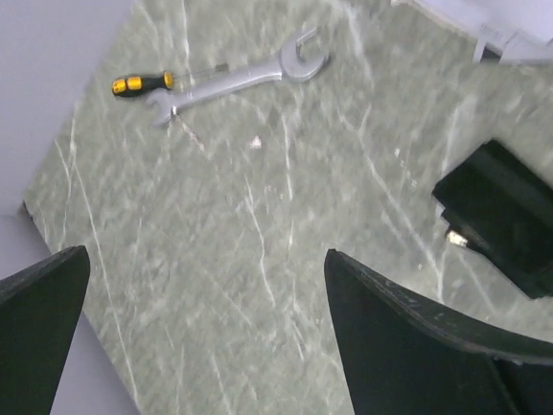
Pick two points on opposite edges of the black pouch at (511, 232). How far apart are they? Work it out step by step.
Real size ≈ 6.3 cm
Edge pixels: (490, 261), (547, 186)
Size in pixels = √((547 − 490)² + (261 − 186)²) = 94 px
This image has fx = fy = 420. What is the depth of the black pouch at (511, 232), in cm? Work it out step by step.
Distance = focal length × real size / size in pixels = 420 × 6.3 / 94 = 28.1 cm
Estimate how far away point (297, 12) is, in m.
0.403
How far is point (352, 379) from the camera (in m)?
0.118
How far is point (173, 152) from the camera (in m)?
0.480
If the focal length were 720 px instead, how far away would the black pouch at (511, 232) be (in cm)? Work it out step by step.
Distance = focal length × real size / size in pixels = 720 × 6.3 / 94 = 48.3 cm
